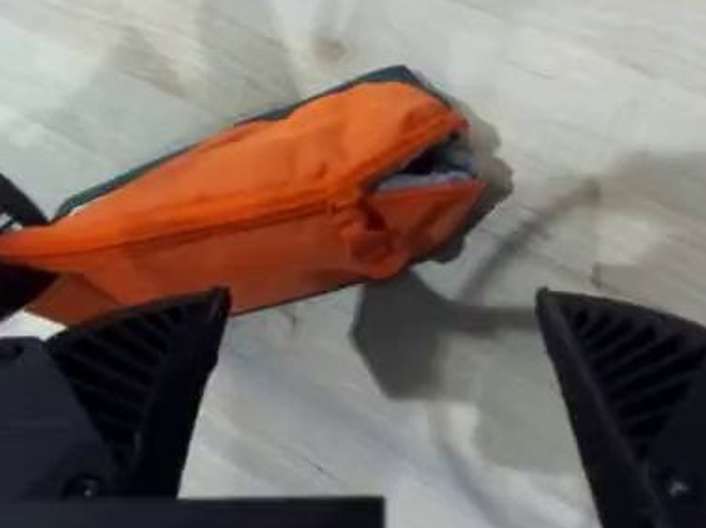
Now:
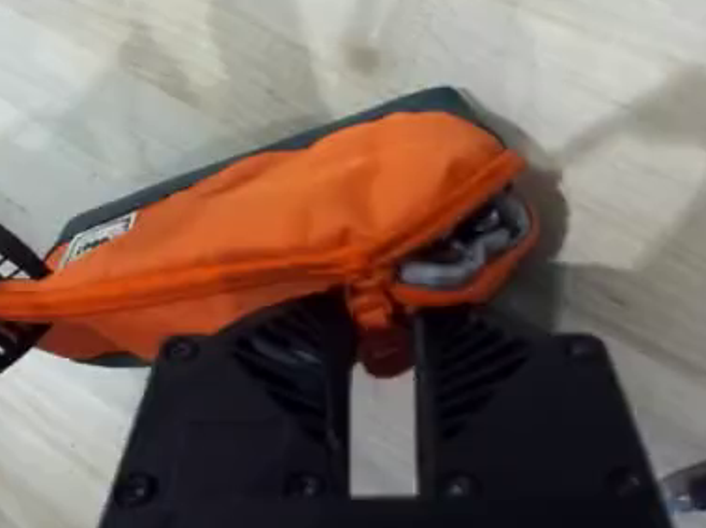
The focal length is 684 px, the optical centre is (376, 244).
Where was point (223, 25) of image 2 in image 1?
[207, 26]
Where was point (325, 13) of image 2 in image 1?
[297, 13]
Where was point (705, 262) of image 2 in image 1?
[616, 199]
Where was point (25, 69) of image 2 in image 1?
[22, 73]
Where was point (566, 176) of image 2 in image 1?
[502, 136]
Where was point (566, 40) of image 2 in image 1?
[496, 26]
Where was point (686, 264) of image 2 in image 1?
[601, 202]
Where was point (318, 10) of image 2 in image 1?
[291, 10]
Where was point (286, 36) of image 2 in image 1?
[263, 33]
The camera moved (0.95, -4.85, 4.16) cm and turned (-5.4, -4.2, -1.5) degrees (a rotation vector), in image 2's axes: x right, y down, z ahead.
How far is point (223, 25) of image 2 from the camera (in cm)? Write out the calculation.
In image 1: (207, 26)
Lens distortion: small
Corrected for the turn = (207, 26) rotated by (5.4, 4.2, 1.5) degrees = (261, -47)
Parallax in y = -47 - 25 = -72 px
Pixels from centre = -47 - 244 = -291 px
Depth = (focal length * move down - pixels from centre * move ahead) / parallax = (684 * (-4.85) - (-291) * 4.16) / (-72) = (-3317.4 - (-1210.56)) / (-72) = -2106.84 / (-72) = 29.3 cm
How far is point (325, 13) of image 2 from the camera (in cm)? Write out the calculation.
In image 1: (297, 13)
Lens distortion: small
Corrected for the turn = (297, 13) rotated by (5.4, 4.2, 1.5) degrees = (353, -61)
Parallax in y = -61 - 13 = -74 px
Pixels from centre = -61 - 244 = -305 px
Depth = (focal length * move down - pixels from centre * move ahead) / parallax = (684 * (-4.85) - (-305) * 4.16) / (-74) = (-3317.4 - (-1268.8)) / (-74) = -2048.6 / (-74) = 27.7 cm
